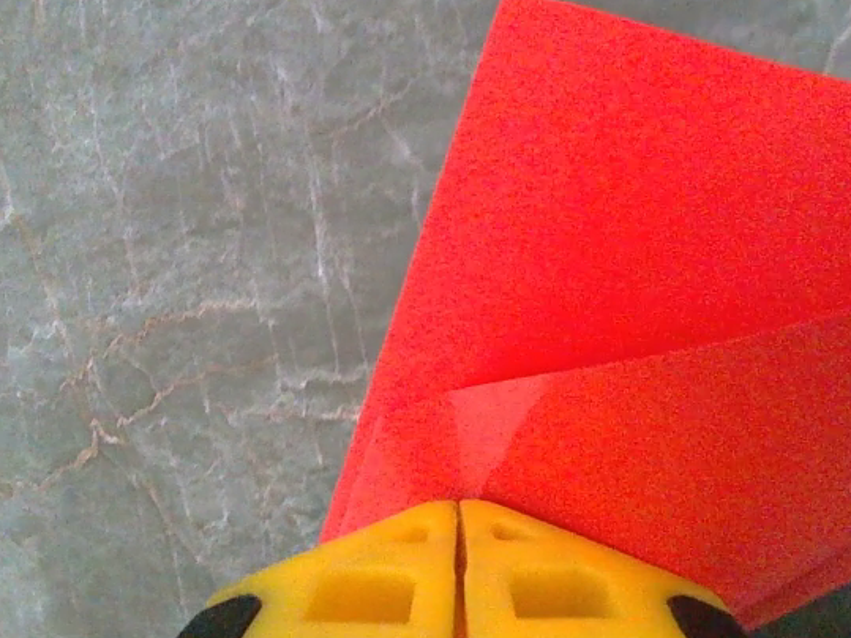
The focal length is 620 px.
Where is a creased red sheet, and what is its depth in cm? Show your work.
Position in the image: (673, 340)
Endpoints: (635, 555), (767, 62)
Size in the image = √((767 − 635)² + (555 − 62)²) = 510 px
Physical size ≈ 5.8 cm
Distance = focal length × physical size / size in the image = 620 × 5.8 / 510 = 7.1 cm
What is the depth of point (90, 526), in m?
0.155
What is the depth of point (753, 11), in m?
0.068
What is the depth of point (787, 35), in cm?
6.7
